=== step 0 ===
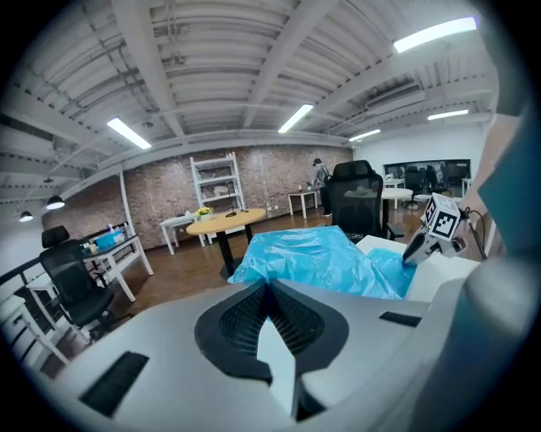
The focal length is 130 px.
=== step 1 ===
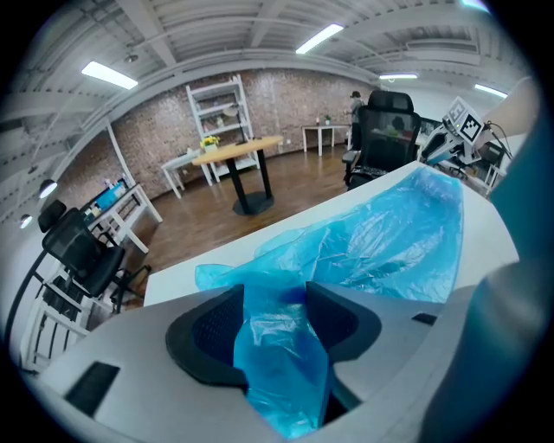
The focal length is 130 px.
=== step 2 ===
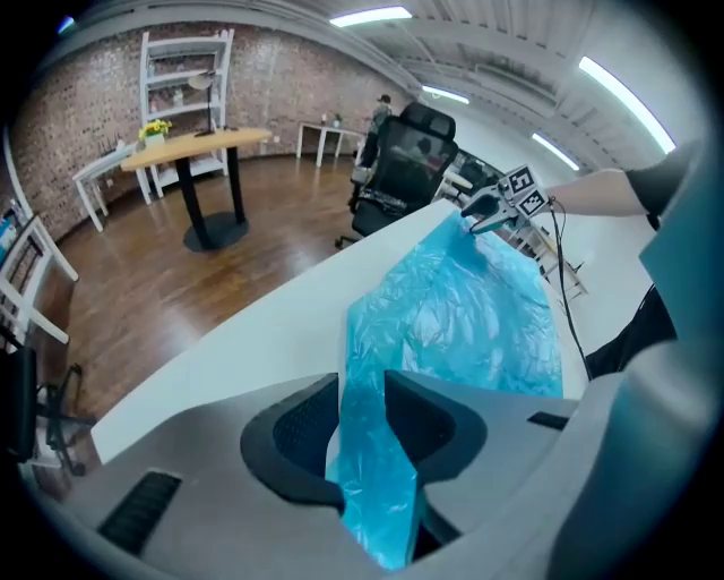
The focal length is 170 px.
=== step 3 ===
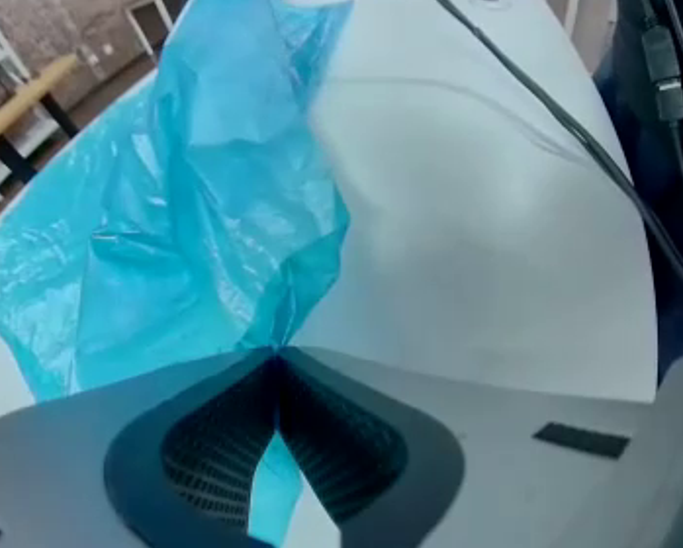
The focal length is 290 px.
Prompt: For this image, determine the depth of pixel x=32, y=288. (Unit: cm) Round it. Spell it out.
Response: Seventeen centimetres.

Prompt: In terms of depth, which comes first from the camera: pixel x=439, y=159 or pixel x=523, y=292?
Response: Pixel x=523, y=292.

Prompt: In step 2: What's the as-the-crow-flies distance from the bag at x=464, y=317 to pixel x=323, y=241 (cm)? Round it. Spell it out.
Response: One hundred thirty-six centimetres.

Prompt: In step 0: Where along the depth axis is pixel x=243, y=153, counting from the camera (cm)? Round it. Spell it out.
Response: Three hundred forty-seven centimetres.

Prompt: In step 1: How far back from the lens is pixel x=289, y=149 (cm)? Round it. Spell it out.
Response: Three hundred forty-seven centimetres.

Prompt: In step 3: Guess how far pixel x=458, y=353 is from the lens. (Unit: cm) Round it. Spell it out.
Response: Fourteen centimetres.

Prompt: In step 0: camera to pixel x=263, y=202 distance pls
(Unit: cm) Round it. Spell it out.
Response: Three hundred eighty-three centimetres.

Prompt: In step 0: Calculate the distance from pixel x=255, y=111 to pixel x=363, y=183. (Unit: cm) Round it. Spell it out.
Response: Two hundred fifty-eight centimetres.

